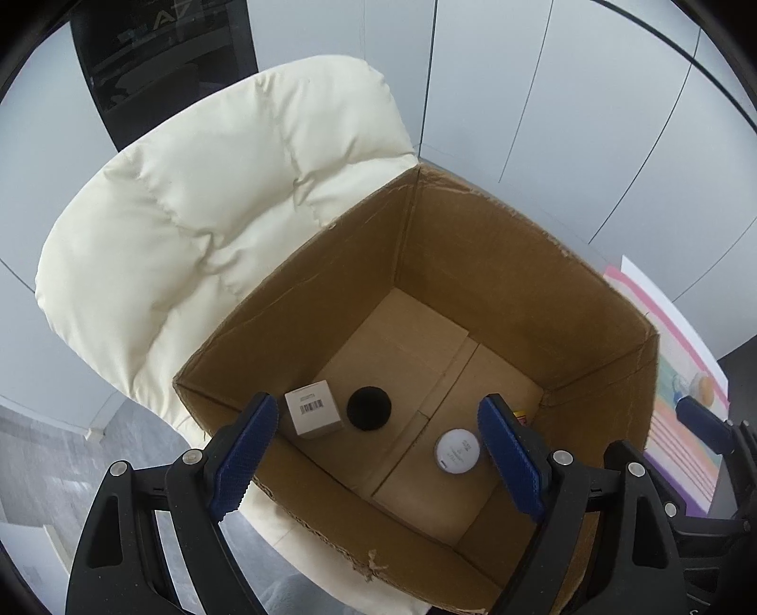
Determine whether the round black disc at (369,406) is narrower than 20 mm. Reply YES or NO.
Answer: NO.
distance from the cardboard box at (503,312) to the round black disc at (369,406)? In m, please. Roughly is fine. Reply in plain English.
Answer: The direct distance between the cardboard box at (503,312) and the round black disc at (369,406) works out to 0.20 m.
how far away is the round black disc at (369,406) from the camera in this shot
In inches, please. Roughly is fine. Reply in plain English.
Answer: Measured from the camera, the round black disc at (369,406) is 13 in away.
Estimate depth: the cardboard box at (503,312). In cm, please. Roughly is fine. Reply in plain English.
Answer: Seen from the camera, the cardboard box at (503,312) lies at a depth of 32 cm.
